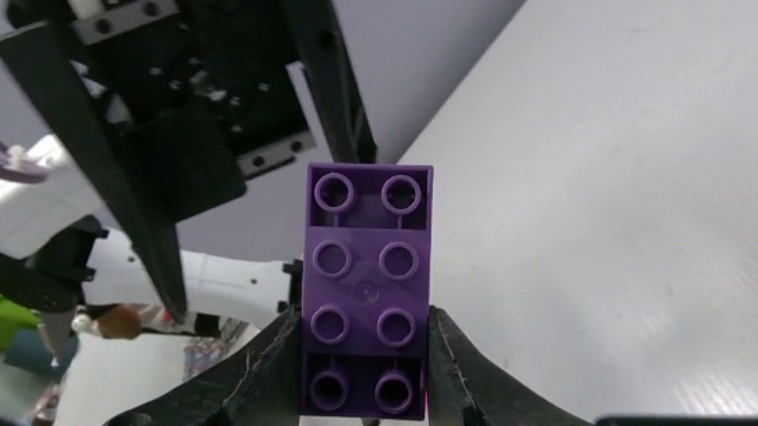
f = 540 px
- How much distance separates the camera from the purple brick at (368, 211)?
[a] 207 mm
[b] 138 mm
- b
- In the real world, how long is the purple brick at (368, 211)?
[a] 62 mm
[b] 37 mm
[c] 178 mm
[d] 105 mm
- a
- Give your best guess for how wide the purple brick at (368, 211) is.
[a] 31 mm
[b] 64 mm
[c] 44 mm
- a
